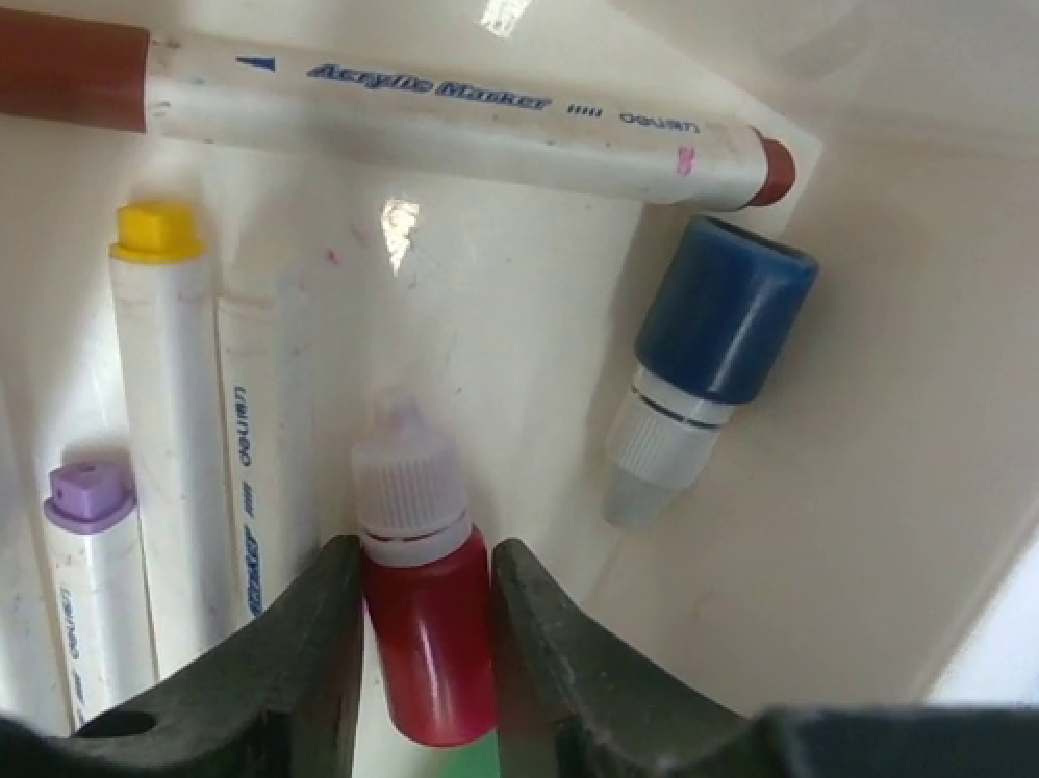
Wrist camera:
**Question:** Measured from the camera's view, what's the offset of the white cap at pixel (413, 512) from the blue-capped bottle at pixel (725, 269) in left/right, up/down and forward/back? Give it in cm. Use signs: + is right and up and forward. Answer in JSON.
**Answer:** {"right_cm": -4.3, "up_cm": -3.4, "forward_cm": 0.9}

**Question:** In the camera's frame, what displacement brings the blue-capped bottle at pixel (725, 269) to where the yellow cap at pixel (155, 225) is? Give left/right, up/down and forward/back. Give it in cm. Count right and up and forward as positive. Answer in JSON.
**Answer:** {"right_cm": -7.7, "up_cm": 0.5, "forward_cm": -0.3}

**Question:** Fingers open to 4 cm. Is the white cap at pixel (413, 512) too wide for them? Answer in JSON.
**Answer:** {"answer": false}

